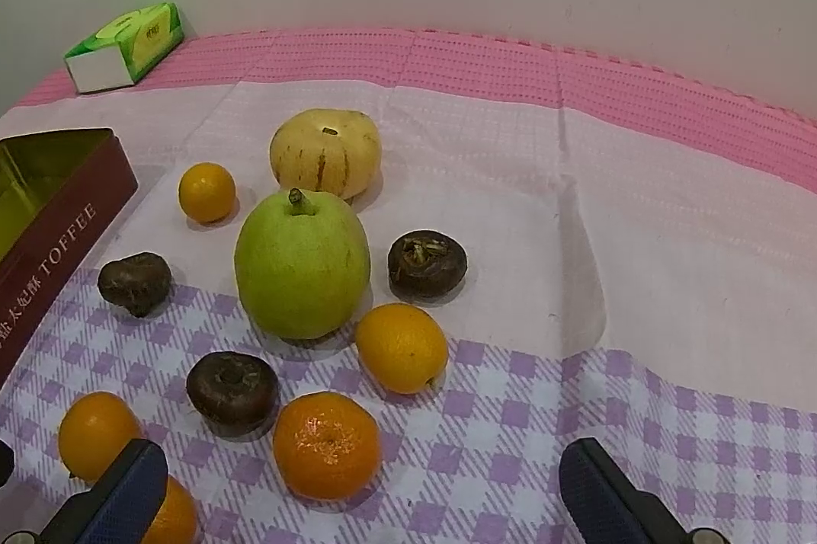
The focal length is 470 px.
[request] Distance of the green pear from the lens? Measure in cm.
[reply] 18.2 cm.
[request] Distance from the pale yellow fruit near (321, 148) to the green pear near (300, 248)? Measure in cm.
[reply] 8.8 cm.
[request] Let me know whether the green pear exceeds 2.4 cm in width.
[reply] Yes.
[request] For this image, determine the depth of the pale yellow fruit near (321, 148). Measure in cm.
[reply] 24.4 cm.
